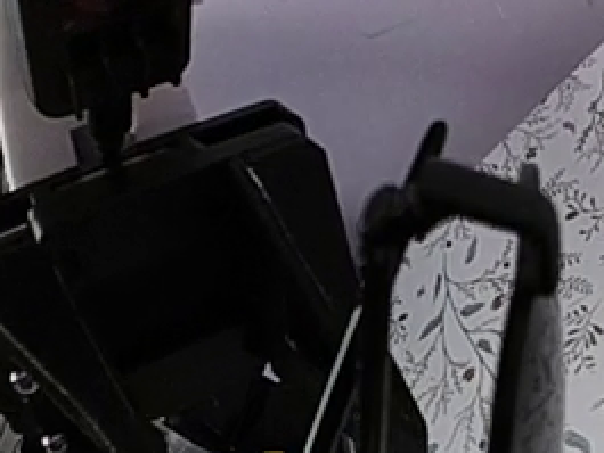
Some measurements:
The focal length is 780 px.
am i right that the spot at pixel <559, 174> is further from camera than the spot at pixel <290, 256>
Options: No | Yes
Yes
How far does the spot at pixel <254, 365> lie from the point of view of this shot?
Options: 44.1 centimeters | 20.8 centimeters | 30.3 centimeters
20.8 centimeters
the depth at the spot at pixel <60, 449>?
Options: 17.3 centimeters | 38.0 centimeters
17.3 centimeters
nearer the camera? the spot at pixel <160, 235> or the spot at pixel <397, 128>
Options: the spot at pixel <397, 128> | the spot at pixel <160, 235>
the spot at pixel <160, 235>
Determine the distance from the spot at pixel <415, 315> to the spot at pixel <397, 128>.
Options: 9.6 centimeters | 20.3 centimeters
20.3 centimeters
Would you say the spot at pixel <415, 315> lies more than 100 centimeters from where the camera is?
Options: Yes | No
No
